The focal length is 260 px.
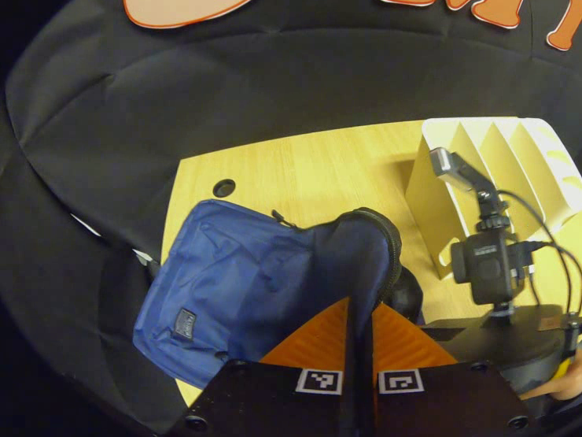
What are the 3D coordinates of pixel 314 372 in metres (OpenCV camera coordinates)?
(0.004, 0.063, 0.075)

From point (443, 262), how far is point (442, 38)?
532mm

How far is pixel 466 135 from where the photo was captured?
1.083ft

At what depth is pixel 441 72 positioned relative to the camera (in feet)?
1.385

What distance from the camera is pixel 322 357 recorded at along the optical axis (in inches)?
3.58

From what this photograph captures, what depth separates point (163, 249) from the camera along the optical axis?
0.528 metres

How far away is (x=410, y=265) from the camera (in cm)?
41.8

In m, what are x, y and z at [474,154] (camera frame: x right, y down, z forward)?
(0.300, -0.119, 0.323)

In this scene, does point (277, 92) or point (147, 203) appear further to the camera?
point (147, 203)

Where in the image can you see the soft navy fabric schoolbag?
(219, 289)

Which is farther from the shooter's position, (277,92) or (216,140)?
(216,140)

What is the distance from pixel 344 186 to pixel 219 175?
12.39 inches

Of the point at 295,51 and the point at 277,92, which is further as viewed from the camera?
the point at 277,92

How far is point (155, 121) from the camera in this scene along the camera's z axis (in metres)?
0.501

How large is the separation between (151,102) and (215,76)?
0.167 meters

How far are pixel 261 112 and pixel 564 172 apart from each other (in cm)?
71.6

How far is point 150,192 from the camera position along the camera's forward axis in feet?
2.147

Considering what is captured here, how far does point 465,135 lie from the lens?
0.332 metres
